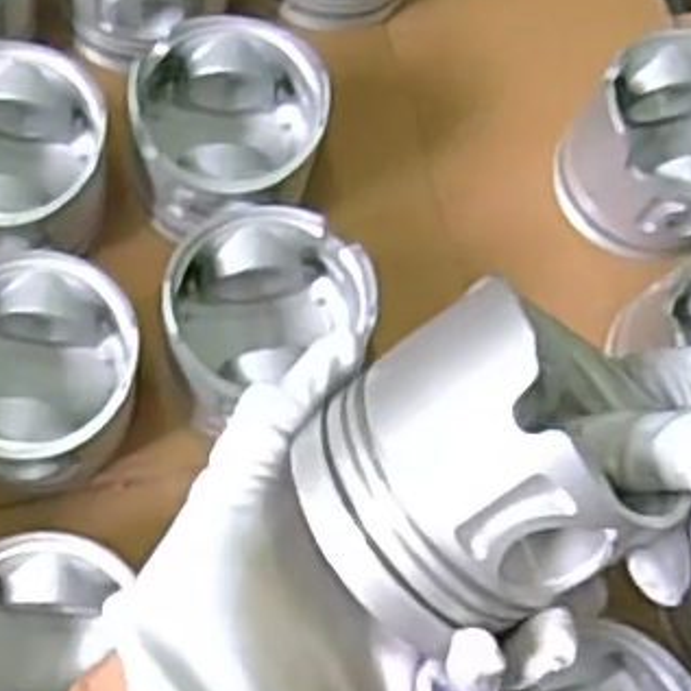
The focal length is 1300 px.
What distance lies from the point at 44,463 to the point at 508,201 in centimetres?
28.7

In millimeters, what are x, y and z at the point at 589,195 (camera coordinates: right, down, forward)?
(123, -76, 662)

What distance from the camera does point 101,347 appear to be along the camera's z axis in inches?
23.74

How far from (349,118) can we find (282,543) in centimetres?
32.8

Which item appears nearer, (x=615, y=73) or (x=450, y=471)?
(x=450, y=471)

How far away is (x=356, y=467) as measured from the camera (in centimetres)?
40.8

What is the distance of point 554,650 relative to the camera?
0.414 m

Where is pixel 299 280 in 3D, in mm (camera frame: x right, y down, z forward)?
(-22, -31, 620)

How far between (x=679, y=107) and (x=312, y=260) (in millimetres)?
208

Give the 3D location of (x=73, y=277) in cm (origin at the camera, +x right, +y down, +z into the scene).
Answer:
(-12.1, -3.0, 56.8)

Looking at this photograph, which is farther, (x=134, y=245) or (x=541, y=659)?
(x=134, y=245)

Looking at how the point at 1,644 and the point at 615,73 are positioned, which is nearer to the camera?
the point at 1,644

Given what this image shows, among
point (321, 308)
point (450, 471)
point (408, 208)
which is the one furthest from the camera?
point (408, 208)

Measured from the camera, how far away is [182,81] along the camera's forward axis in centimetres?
63.7

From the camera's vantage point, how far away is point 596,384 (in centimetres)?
45.6

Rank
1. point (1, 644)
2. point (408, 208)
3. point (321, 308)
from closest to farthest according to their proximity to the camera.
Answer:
point (1, 644) → point (321, 308) → point (408, 208)

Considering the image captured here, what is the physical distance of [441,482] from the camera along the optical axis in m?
0.392

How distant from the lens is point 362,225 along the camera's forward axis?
2.245 feet

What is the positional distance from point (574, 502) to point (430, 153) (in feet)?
1.150

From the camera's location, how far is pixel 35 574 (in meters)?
0.541

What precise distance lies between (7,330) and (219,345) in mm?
100

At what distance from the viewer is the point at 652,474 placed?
1.368 feet

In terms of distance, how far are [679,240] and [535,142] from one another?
0.314ft
